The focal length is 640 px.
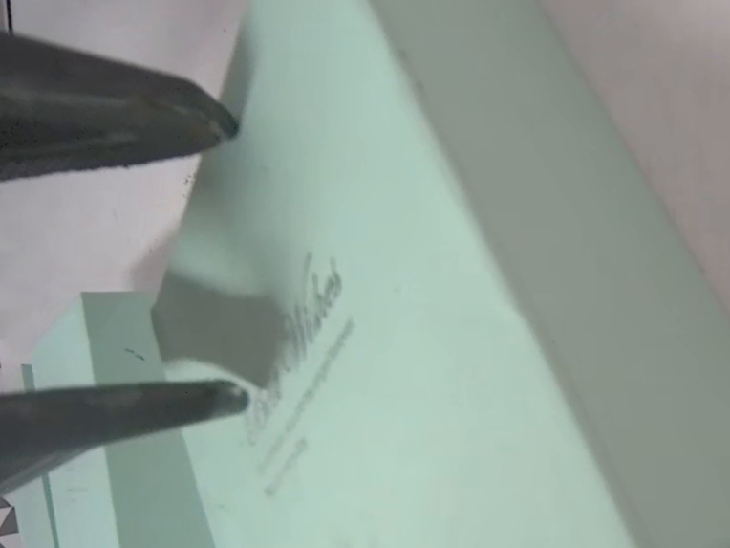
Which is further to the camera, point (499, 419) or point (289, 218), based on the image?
point (289, 218)

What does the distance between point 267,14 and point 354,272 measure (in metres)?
0.04

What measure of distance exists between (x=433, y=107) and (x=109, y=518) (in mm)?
158

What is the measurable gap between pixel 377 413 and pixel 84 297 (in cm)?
13.9

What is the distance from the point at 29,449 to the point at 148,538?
90 millimetres

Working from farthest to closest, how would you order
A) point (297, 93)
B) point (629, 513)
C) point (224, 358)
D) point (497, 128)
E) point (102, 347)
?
point (102, 347) > point (224, 358) > point (297, 93) > point (497, 128) > point (629, 513)

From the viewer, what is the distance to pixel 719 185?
0.241ft

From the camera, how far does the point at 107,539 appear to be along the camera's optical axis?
0.619 feet

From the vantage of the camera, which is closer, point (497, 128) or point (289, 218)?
point (497, 128)

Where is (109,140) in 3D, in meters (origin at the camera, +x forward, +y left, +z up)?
(0.117, 0.039, 0.019)

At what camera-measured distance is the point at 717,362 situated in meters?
0.07

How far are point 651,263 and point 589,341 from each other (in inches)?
0.72

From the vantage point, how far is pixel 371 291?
0.269ft

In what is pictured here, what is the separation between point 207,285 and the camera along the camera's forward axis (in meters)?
0.13

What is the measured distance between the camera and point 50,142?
0.406 feet

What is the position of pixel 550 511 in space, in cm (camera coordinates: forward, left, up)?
(5.7, -1.8, -2.1)

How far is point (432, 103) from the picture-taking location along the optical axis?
7.5 cm

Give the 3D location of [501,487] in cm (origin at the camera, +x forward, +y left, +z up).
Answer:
(6.3, -1.4, -2.1)

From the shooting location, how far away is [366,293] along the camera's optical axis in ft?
0.27

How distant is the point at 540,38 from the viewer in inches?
3.63

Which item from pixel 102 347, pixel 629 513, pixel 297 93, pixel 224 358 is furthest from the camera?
pixel 102 347

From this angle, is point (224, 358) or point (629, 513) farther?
point (224, 358)

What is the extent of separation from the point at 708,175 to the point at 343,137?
4.6 centimetres
